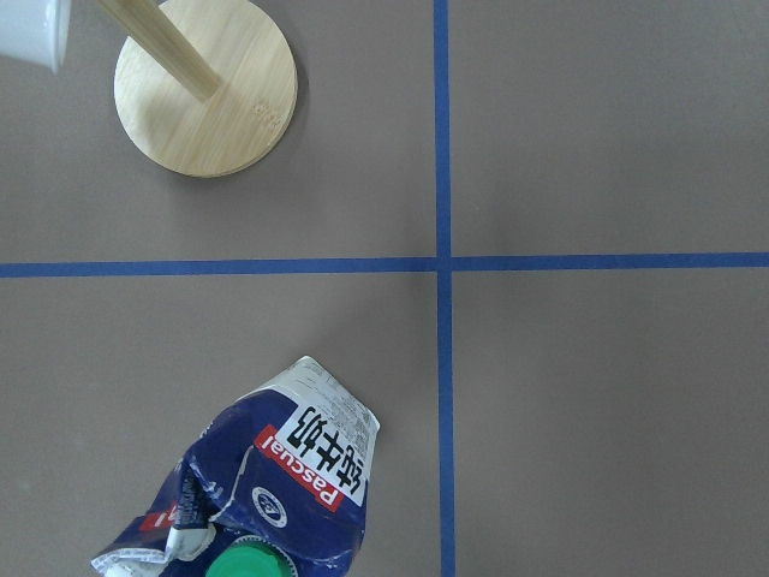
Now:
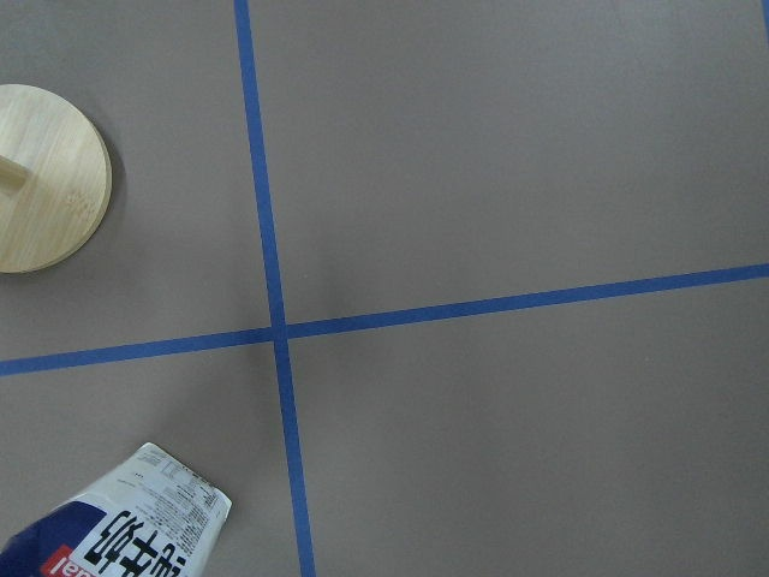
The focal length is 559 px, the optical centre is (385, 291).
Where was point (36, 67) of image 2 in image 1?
out of view
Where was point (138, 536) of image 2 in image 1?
[326, 432]
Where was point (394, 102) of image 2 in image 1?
[590, 36]
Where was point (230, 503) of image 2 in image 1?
[378, 425]
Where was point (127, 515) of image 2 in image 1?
[314, 411]
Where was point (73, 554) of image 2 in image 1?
[278, 435]
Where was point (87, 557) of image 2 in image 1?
[289, 439]
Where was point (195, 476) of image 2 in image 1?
[350, 394]
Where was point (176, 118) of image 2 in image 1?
[364, 37]
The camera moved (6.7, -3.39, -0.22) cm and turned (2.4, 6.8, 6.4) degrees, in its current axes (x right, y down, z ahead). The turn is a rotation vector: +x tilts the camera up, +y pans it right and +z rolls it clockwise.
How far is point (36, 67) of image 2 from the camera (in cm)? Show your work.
Same point in image 1: out of view, so can't triangulate
Depth ≈ 38.7 cm
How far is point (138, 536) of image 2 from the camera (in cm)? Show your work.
Same point in image 1: (326, 432)
Lens distortion: small
With the camera's turn undone = (326, 432) rotated by (-2.4, -6.8, -6.4) degrees = (275, 470)
Parallax in x = 275 - 138 = 137 px
Pixels from centre = 275 - 385 = -110 px
Depth = (focal length * move right - pixels from centre * move ahead) / parallax = (559 * 6.7 - (-110) * (-0.22)) / 137 = (3745.3 - 24.2) / 137 = 3721.1 / 137 = 27.2 cm
